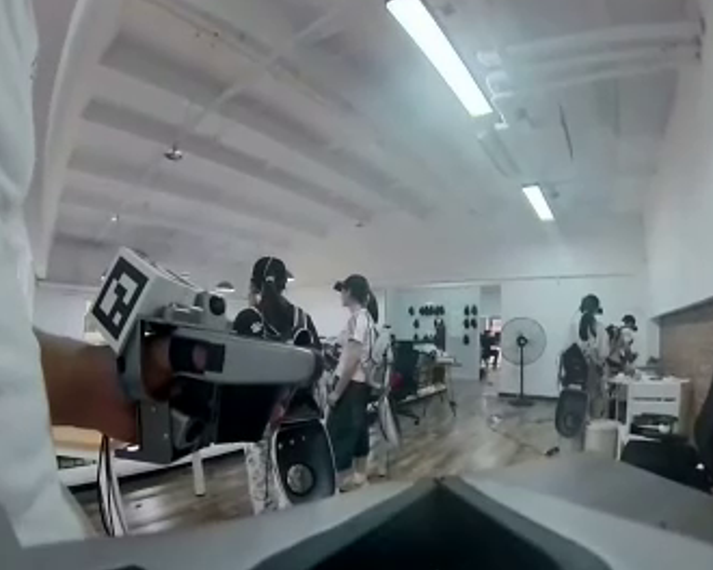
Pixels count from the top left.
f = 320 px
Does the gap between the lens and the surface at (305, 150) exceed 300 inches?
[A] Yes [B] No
B

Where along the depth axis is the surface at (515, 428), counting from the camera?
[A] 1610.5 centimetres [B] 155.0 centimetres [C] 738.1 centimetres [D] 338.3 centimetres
D

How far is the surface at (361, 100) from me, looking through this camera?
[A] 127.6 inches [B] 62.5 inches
A

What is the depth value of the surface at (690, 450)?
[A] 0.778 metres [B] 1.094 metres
B

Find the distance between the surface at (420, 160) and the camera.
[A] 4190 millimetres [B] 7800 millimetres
A

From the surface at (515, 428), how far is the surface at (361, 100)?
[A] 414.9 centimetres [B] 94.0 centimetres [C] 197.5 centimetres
A

